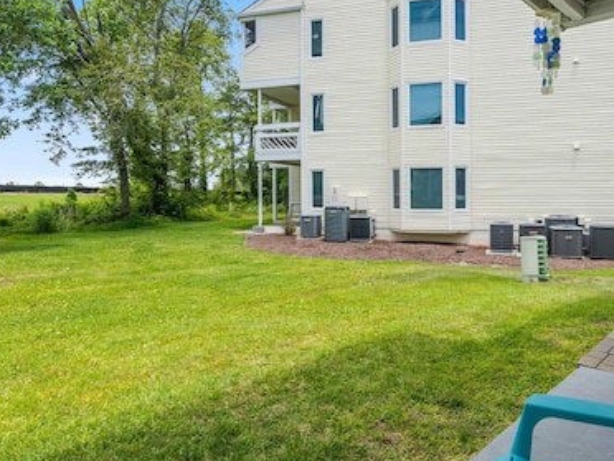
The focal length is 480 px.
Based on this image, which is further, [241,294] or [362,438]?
[241,294]

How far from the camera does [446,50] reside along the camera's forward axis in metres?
12.1

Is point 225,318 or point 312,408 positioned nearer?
point 312,408

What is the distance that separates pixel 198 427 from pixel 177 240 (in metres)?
11.5

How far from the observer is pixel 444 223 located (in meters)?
12.4

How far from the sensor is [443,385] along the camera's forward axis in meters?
3.45

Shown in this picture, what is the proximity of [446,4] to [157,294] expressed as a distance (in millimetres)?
10234

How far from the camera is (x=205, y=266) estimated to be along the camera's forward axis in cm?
950

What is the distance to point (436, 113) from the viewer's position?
1234cm

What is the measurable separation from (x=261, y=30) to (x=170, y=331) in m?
12.6

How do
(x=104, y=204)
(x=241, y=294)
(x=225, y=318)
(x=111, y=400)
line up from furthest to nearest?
1. (x=104, y=204)
2. (x=241, y=294)
3. (x=225, y=318)
4. (x=111, y=400)

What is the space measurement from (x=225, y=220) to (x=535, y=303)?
1768 cm

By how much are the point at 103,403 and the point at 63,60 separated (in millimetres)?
19031

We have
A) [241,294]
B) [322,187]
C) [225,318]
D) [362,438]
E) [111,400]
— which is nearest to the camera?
[362,438]

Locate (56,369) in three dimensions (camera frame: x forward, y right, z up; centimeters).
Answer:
(428, -206, -114)

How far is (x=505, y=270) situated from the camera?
29.2 ft

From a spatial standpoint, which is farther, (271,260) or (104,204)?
(104,204)

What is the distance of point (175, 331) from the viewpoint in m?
5.27

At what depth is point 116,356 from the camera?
14.9ft

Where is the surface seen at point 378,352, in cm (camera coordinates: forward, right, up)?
(420, 65, -105)

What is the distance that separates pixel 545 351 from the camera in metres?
4.05

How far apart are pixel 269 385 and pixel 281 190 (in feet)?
67.3

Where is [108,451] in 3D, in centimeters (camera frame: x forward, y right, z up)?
(284, -108, -121)
